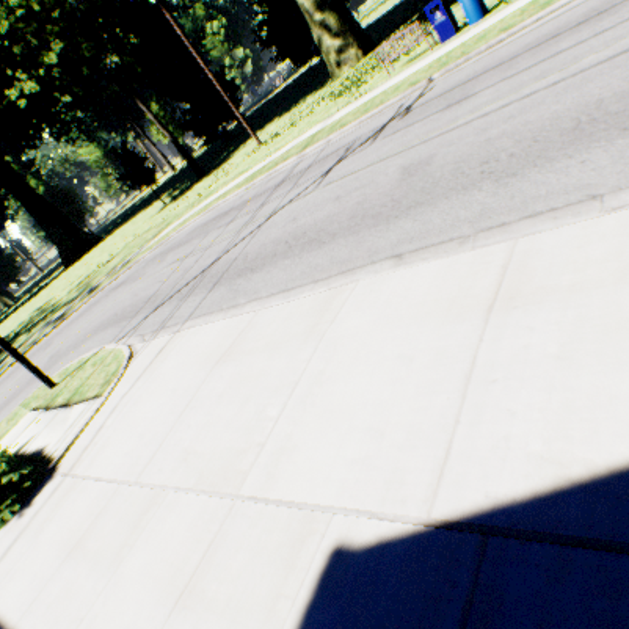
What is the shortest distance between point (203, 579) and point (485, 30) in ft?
49.1

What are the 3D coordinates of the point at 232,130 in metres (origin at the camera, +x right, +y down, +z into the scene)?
(-9.48, -21.11, 58.69)

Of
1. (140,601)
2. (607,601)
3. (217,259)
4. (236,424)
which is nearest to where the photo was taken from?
(607,601)

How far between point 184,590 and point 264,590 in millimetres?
941

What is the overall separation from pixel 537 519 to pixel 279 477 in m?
2.35

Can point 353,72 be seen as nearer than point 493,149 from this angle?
No

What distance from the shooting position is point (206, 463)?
18.1ft

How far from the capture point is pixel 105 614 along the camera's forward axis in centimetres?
454

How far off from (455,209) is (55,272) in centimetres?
6511

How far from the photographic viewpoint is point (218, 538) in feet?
14.5

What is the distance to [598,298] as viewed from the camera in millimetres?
3840

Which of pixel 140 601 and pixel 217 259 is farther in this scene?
pixel 217 259

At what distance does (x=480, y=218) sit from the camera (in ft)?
19.8

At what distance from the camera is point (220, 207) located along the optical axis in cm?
1947

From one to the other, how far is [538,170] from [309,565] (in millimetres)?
5120

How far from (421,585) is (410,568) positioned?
14cm

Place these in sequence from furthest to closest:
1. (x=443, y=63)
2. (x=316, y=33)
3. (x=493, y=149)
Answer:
1. (x=316, y=33)
2. (x=443, y=63)
3. (x=493, y=149)

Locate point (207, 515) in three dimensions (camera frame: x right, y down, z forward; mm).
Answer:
(-1037, 1951, 4779)

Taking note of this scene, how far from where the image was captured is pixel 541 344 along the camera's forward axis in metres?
3.81

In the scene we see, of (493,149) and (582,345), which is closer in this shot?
(582,345)

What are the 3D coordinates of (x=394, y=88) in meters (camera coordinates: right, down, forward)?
(2.42, -6.85, 15.59)

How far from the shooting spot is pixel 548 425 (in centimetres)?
328

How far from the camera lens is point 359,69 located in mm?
25699
